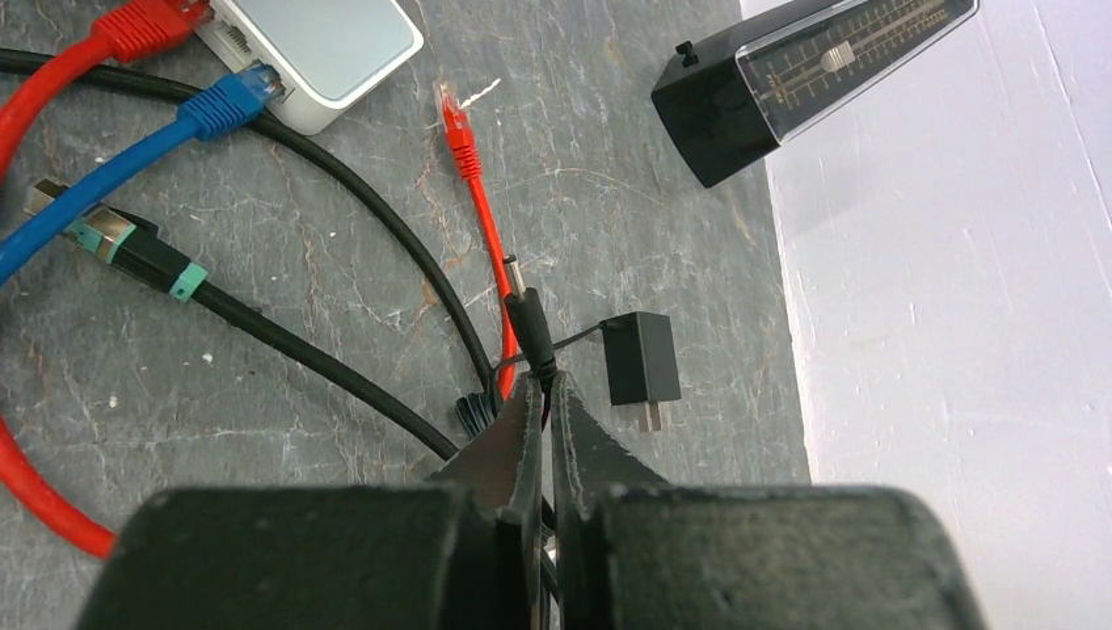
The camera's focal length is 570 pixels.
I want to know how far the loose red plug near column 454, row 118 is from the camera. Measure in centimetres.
25.8cm.
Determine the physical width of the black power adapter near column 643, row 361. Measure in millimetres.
41mm.
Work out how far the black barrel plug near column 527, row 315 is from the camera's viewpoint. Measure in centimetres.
13.5cm.
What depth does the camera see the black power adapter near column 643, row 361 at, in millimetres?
302mm.
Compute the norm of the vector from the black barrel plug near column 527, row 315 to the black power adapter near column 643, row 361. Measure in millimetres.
178mm.
